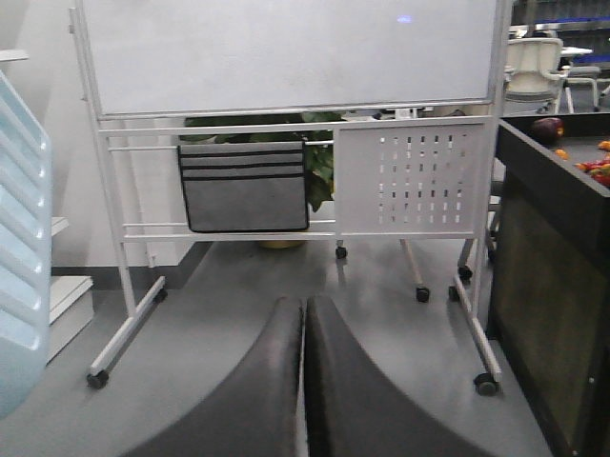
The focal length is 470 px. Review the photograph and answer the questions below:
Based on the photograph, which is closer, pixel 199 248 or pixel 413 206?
pixel 413 206

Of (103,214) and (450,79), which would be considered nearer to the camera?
(450,79)

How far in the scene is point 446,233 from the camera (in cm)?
148.2

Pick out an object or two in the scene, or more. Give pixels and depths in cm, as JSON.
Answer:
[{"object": "dark counter", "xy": [544, 248], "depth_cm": 114.1}, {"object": "basket", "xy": [19, 267], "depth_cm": 23.4}]

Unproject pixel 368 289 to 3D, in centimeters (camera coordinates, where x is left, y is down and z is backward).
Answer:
(-27.5, 32.1, -199.0)

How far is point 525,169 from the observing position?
1157 millimetres

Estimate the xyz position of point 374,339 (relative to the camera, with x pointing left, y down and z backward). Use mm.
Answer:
(-249, 441, -1660)

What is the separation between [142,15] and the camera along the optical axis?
1.354m

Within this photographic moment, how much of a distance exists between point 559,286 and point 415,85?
0.652 metres

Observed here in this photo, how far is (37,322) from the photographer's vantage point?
0.233m

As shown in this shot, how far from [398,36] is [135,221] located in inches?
48.78

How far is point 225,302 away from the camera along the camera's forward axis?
6.418 feet

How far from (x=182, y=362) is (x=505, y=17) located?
144.0cm

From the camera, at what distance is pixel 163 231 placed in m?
1.961

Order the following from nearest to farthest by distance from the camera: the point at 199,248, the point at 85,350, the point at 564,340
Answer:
the point at 564,340 < the point at 85,350 < the point at 199,248

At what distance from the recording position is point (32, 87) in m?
1.809

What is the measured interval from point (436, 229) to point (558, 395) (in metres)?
0.567

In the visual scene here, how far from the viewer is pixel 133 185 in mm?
1895
